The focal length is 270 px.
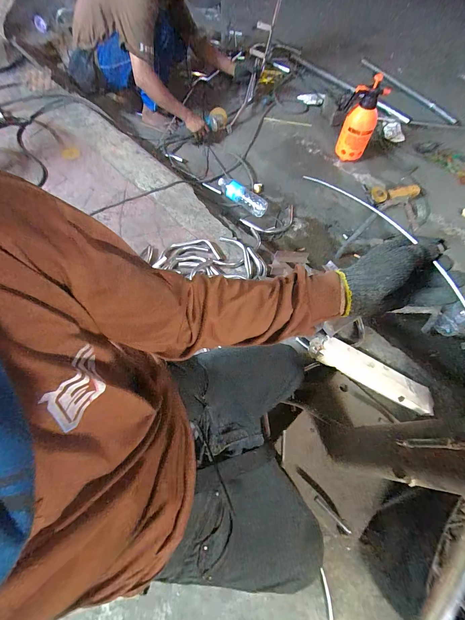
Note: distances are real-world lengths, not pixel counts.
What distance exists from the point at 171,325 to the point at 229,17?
235.4 centimetres

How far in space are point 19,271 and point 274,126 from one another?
158.1 cm

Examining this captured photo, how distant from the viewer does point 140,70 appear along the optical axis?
3.922ft

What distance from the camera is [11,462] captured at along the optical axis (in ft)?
0.428

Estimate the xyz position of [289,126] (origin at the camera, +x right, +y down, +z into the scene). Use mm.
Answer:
(298, -960, 1406)

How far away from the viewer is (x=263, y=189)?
1315 millimetres

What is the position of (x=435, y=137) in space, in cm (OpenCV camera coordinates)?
(103.9, -88.6, 137.7)

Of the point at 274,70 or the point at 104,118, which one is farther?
the point at 274,70

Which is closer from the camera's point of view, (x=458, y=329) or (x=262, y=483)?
(x=262, y=483)

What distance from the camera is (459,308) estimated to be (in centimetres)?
96.2

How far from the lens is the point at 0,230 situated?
16.0cm

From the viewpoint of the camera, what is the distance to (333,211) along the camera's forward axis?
4.156 feet

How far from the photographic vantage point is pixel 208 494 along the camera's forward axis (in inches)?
17.05

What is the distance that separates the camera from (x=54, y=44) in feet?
5.200

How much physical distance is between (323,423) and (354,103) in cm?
132.8

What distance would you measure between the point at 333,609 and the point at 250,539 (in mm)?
300

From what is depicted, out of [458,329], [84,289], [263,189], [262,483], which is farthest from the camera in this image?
[263,189]

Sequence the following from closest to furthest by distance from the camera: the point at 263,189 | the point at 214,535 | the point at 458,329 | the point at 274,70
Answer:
the point at 214,535
the point at 458,329
the point at 263,189
the point at 274,70

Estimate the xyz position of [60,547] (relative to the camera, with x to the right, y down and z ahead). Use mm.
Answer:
(-135, 187, 212)

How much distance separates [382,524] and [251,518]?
35.4cm

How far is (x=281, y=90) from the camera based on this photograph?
1.534 m

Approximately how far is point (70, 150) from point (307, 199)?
1.057 m

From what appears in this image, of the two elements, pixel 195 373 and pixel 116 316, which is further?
pixel 195 373
